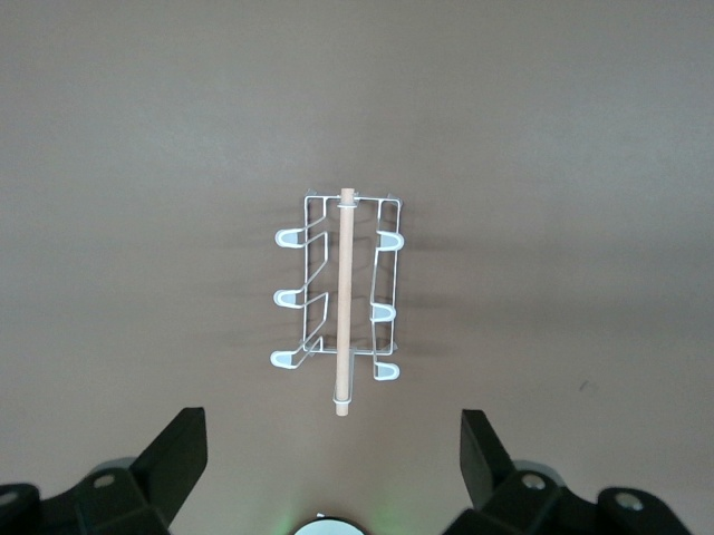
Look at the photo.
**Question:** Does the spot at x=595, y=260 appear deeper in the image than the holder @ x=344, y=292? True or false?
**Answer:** True.

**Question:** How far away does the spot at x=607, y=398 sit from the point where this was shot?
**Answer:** About 66.4 cm.

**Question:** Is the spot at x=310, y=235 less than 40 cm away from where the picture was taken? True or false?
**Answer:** False.

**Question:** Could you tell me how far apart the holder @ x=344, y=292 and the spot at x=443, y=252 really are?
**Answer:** Somewhere around 22.2 cm.

